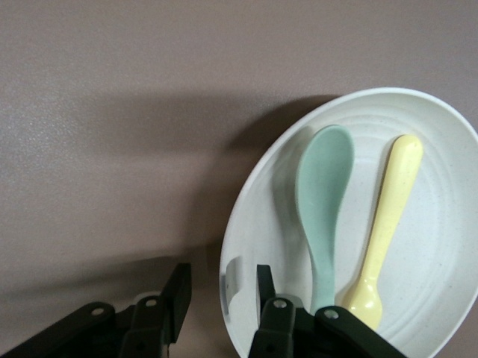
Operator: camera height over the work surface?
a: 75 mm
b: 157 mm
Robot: b
